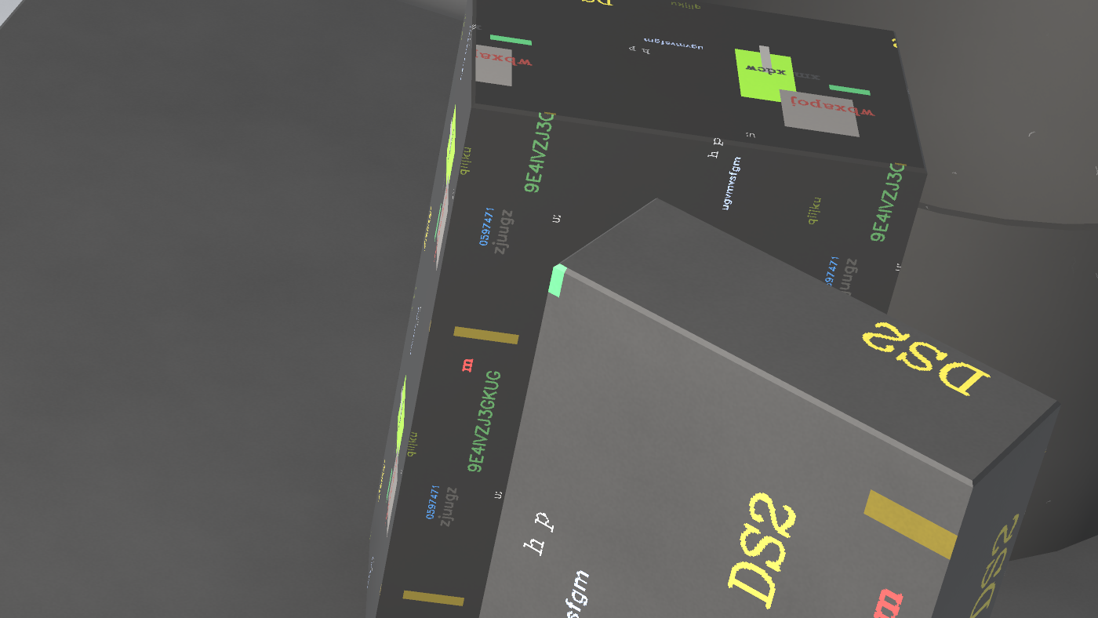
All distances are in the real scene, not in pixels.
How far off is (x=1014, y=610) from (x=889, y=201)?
197mm

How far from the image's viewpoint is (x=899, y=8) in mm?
962

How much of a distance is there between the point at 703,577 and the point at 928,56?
40.9 centimetres

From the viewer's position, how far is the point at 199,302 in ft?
2.91

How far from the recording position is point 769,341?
57.5cm

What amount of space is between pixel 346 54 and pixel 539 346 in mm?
443

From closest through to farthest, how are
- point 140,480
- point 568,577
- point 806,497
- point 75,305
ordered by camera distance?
point 806,497, point 568,577, point 140,480, point 75,305

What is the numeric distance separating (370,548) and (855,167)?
19.7 cm

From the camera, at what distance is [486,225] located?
0.68 metres

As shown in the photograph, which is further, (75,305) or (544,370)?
(75,305)

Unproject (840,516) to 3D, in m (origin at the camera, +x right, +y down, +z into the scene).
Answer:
(0.055, 0.039, 0.569)

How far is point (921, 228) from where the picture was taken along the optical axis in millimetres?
780

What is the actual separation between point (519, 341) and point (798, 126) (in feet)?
0.27

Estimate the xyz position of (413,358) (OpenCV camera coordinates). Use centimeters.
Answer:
(-3.3, 1.2, 73.5)

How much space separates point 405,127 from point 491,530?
28.7 centimetres

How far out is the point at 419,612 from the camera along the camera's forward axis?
742mm

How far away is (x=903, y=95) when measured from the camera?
70.0cm

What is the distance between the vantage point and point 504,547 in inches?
24.49

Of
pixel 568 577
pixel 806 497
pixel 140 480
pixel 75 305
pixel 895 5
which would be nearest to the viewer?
pixel 806 497

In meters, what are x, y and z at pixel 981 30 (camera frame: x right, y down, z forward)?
(0.138, -0.089, 0.961)

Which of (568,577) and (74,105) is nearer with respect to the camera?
(568,577)

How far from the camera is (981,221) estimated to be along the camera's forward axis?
30.57 inches
